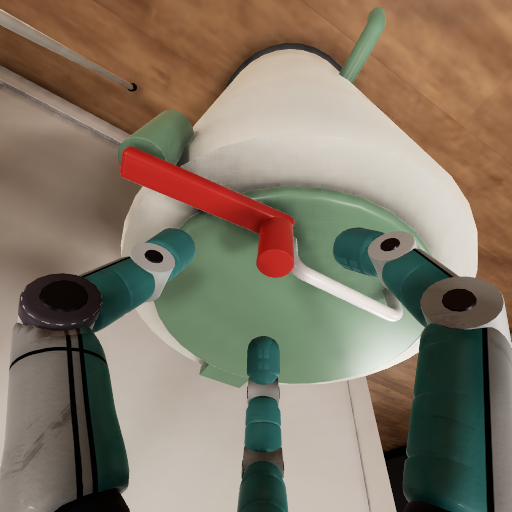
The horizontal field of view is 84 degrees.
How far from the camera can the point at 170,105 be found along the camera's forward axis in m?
0.775

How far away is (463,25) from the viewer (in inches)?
24.60

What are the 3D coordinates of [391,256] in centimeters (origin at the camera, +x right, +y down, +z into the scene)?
(3.9, 0.0, 8.2)

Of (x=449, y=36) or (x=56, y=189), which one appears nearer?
(x=56, y=189)

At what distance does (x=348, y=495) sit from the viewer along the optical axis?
0.458m

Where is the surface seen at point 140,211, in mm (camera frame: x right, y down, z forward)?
(-94, -36, 231)

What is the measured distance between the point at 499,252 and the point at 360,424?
85.5 cm

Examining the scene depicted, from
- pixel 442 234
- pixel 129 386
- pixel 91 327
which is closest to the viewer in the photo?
pixel 91 327

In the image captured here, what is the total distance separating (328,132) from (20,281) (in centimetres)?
48.4

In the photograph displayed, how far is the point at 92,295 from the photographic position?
0.065 m

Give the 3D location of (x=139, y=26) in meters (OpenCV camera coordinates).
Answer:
(-0.275, -0.542, 0.670)

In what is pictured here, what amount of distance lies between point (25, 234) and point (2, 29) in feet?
1.990

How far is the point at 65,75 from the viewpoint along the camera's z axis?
0.748 meters

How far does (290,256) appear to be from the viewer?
15.9 centimetres

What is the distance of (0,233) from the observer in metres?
0.460

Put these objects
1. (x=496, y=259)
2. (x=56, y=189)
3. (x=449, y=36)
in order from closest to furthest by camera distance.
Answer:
(x=56, y=189)
(x=449, y=36)
(x=496, y=259)

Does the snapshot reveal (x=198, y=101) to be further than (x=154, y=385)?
Yes

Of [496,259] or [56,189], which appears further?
[496,259]

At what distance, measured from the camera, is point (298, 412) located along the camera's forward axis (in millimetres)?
512

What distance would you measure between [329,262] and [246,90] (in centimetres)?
21.4

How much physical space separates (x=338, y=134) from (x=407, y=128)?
2.400ft

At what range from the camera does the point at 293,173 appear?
201 mm

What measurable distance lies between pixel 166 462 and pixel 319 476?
0.818 ft
